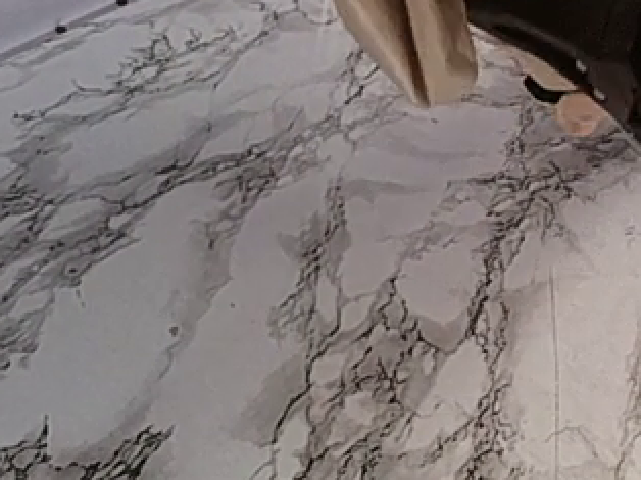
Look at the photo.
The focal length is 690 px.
estimated depth of pixel column 170, row 438 - 11.5 inches
estimated depth of pixel column 68, row 389 - 11.9 inches
estimated depth of pixel column 429, row 268 - 15.2 inches
estimated depth of pixel column 570, row 160 - 18.9 inches
estimated depth of pixel column 262, row 225 - 15.4 inches
estimated depth of pixel column 611, row 362 - 14.0 inches
viewer distance to pixel column 525, row 348 - 14.0 inches
